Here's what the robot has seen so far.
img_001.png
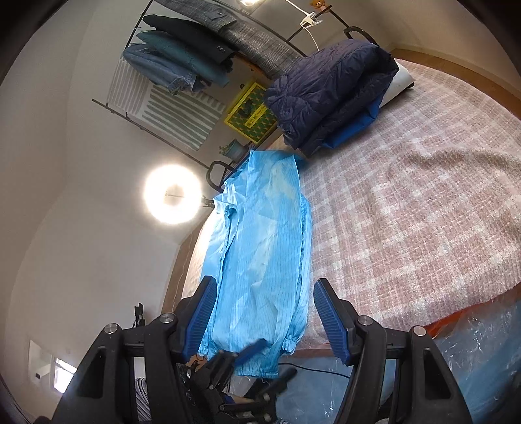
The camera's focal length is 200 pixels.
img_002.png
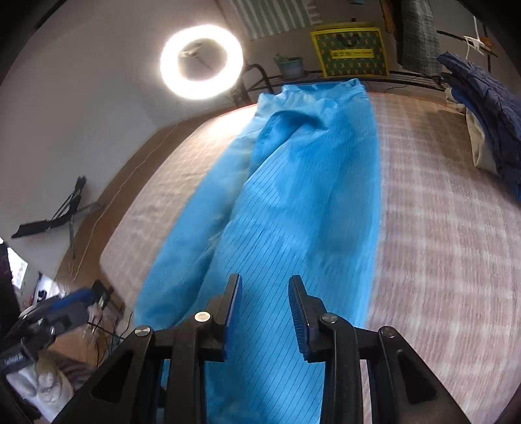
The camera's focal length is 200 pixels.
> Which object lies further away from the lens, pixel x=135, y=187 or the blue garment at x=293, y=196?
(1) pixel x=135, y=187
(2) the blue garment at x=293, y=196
1
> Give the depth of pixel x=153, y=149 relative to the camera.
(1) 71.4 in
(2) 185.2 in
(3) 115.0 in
1
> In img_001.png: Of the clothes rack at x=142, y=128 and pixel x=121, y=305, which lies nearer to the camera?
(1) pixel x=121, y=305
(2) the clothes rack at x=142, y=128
2
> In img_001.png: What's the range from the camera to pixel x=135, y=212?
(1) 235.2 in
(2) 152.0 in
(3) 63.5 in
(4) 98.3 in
4
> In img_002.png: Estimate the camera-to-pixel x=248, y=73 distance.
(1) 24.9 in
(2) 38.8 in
2
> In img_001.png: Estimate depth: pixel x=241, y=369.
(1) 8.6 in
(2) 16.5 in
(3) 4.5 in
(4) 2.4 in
1
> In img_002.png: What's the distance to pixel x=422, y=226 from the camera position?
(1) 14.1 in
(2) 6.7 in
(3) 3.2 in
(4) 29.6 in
2
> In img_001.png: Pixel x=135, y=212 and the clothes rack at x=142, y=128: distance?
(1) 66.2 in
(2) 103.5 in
1
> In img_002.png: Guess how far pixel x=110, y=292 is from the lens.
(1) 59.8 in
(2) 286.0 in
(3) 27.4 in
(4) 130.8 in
3
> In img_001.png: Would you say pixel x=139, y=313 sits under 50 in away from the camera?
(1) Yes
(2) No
2
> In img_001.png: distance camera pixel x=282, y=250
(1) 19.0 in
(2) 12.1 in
2
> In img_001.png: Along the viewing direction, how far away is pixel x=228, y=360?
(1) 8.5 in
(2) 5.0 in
1
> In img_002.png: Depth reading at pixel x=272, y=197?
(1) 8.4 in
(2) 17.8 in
1
